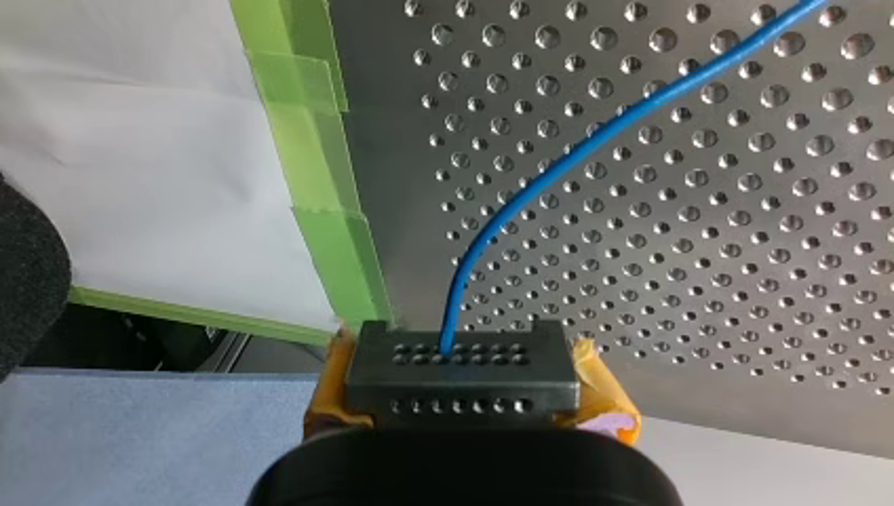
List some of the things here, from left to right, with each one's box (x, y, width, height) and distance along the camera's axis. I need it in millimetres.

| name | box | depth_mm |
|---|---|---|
| black foam object | [0, 179, 72, 203] | 459 |
| white sheet | [0, 0, 335, 329] | 343 |
| green tape | [234, 0, 158, 327] | 284 |

